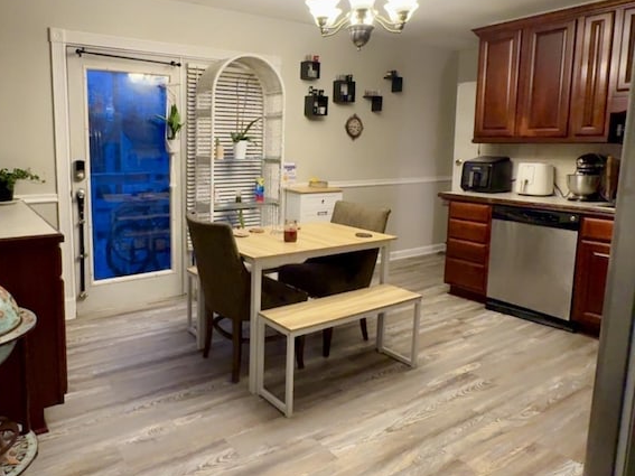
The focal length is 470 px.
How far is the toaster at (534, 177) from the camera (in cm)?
416.8
